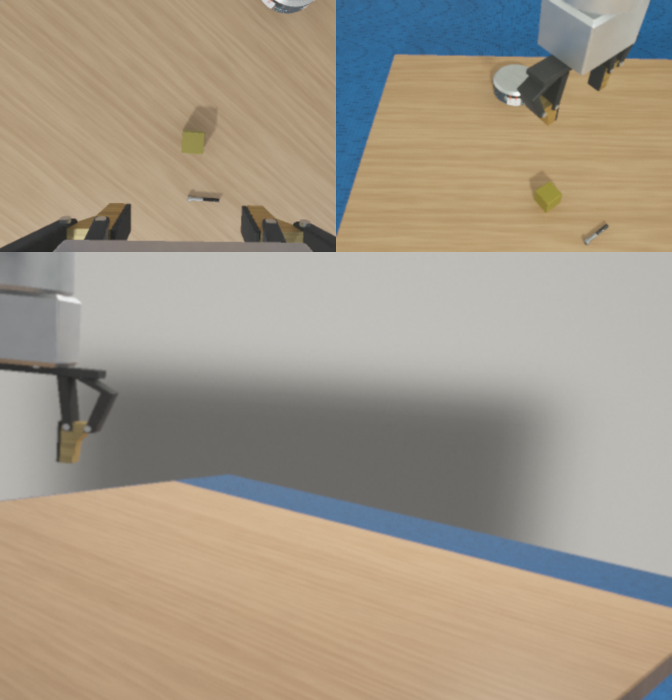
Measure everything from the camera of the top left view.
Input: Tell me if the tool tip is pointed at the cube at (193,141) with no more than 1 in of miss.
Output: Yes
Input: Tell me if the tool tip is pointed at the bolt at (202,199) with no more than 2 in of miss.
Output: No
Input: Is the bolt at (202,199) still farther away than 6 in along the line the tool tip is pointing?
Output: Yes
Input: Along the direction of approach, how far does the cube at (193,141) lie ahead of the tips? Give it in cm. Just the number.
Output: 20.7
